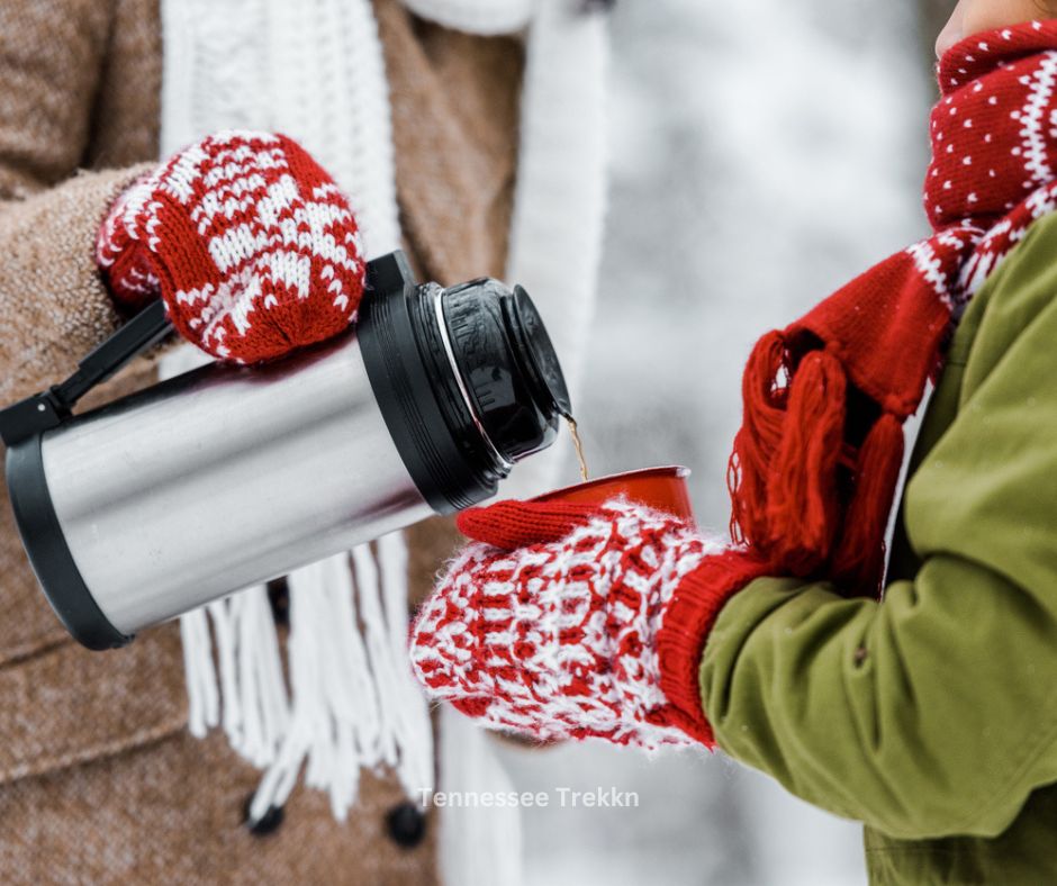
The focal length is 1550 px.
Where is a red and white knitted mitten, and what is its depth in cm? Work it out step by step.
Location: (579, 622)
Opposite edges: (414, 632), (761, 571)
Span in pixels = √((761 - 414)² + (632 - 571)²) = 352 px
Actual span ≈ 18.0 cm
Distance = focal length · actual span / span in pixels = 1550 · 18.0 / 352 = 79.3 cm
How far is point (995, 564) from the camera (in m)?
0.684
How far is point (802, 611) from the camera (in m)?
0.729
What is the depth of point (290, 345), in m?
0.892
